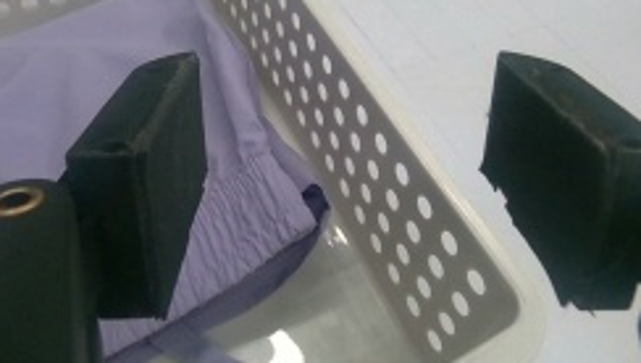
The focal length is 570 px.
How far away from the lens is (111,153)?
0.076m

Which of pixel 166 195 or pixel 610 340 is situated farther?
pixel 610 340

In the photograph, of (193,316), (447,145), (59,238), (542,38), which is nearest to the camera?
(59,238)

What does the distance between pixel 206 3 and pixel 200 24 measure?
0.020m

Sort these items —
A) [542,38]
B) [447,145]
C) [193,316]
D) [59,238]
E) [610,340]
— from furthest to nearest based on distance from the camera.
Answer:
[542,38], [447,145], [610,340], [193,316], [59,238]

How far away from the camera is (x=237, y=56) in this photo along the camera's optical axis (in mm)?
265

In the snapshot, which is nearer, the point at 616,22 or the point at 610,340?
the point at 610,340

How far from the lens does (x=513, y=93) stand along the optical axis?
0.330 feet

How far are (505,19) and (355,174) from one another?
204 mm

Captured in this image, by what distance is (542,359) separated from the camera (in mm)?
242

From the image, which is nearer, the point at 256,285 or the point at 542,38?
the point at 256,285

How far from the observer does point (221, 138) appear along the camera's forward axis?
244 mm

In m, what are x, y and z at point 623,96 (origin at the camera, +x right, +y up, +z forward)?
(0.183, 0.052, 0.341)

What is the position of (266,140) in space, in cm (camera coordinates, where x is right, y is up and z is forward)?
(-2.2, 1.7, 23.6)

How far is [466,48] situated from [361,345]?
0.670ft

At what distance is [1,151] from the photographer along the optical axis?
9.65 inches

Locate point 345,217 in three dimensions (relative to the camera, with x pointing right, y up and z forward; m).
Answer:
(0.011, -0.016, 0.260)

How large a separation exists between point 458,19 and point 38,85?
0.836 ft

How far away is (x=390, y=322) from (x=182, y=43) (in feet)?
0.554

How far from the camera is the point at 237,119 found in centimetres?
23.7

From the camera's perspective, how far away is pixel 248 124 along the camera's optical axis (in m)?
0.235

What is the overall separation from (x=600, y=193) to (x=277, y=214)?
0.152 metres

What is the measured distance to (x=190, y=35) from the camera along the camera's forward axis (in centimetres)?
28.8
